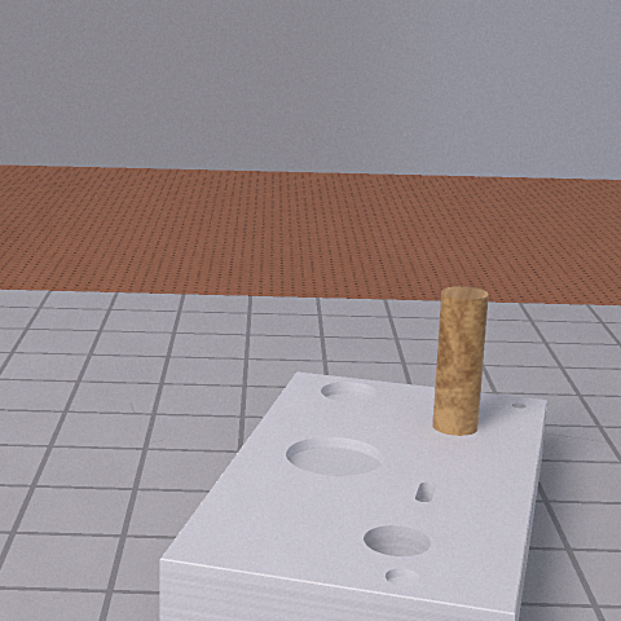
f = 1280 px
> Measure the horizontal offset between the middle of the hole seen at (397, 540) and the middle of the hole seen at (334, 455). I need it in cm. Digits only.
8.1
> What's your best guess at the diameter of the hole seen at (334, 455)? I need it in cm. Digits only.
4.3
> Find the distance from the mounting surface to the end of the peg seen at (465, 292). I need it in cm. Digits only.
6.5
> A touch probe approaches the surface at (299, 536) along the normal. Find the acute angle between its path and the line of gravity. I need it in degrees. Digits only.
0
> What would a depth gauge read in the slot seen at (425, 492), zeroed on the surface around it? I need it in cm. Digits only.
0.7
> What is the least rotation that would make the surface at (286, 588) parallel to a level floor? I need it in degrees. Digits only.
90
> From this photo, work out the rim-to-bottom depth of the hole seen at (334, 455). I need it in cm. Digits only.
0.5
